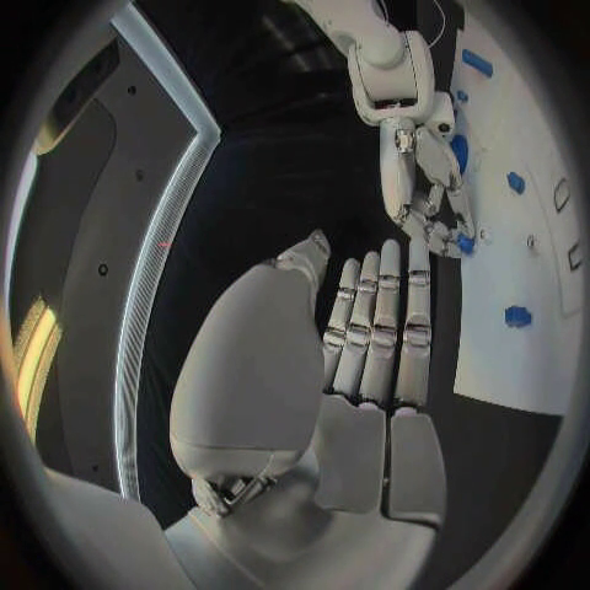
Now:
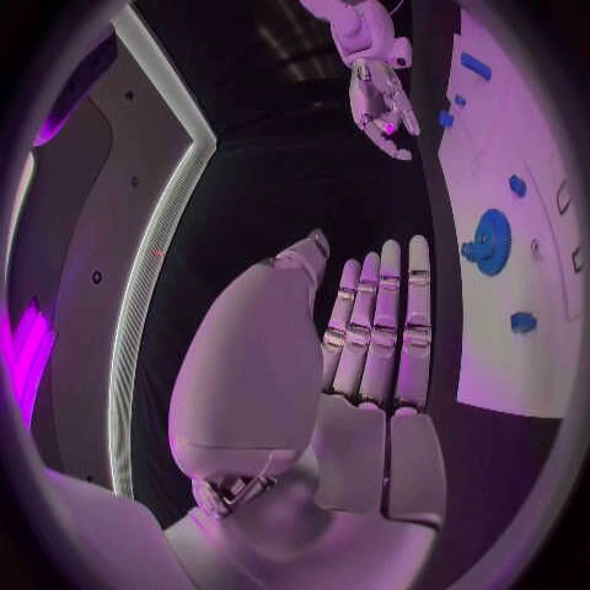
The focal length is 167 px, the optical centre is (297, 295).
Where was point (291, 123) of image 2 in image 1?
[296, 114]
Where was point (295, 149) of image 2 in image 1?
[300, 141]
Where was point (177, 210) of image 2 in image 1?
[182, 202]
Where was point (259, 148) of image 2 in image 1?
[264, 139]
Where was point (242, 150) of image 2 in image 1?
[247, 141]
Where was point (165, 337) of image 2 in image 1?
[171, 326]
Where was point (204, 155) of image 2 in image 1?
[209, 146]
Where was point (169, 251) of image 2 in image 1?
[174, 242]
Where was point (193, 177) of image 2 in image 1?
[198, 169]
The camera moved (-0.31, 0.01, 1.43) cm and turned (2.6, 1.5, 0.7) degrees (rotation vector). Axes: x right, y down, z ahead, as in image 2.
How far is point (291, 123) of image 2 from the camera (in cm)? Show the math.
In image 1: (296, 114)
Lens distortion: small
Without the rotation = (296, 114) rotated by (-2.6, -1.5, -0.7) degrees = (290, 130)
Disparity in y = 130 - 123 = 7 px, too small to triangulate
Depth ≈ 102.6 cm
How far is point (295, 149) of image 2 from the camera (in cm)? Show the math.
In image 1: (300, 141)
Lens distortion: too large to triangulate
Depth ≈ 91.6 cm
